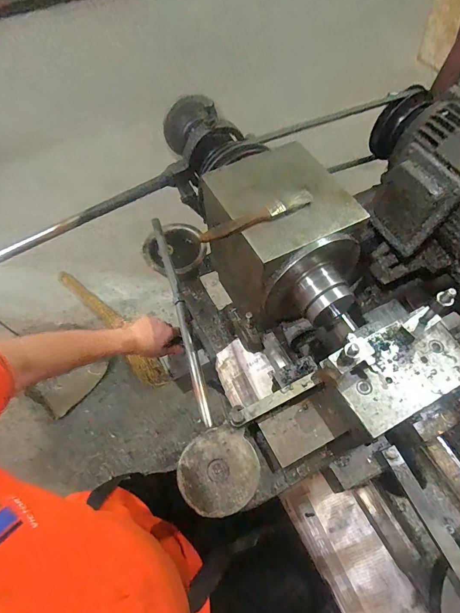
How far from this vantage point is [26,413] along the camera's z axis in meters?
1.343

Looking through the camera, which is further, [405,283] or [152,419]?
[152,419]

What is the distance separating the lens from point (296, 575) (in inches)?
19.81

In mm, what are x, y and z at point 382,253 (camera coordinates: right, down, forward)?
(300, -98, 664)

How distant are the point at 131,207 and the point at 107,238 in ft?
0.727

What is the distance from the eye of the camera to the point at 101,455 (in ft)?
4.076

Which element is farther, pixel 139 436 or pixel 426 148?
pixel 139 436

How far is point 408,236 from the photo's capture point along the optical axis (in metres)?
0.582

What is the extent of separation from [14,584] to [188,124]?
65.8 cm

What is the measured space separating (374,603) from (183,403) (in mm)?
1016

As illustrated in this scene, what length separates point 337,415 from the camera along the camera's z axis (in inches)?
16.88

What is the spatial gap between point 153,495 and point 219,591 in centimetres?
19.7

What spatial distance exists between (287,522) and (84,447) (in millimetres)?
977

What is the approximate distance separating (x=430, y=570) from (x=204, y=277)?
4.751ft

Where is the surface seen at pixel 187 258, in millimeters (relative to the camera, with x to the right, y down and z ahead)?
(-102, -107, 813)

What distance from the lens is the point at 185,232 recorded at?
2.604ft

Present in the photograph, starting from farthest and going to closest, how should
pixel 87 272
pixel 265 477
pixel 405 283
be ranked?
pixel 87 272 > pixel 405 283 > pixel 265 477

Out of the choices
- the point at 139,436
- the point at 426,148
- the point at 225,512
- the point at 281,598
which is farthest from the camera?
the point at 139,436

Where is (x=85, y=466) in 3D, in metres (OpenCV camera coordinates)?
(-0.553, 0.617, 1.216)

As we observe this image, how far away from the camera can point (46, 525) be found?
0.782 ft

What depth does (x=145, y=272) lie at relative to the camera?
169.0 centimetres

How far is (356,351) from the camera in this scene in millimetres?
371

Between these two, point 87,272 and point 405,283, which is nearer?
point 405,283
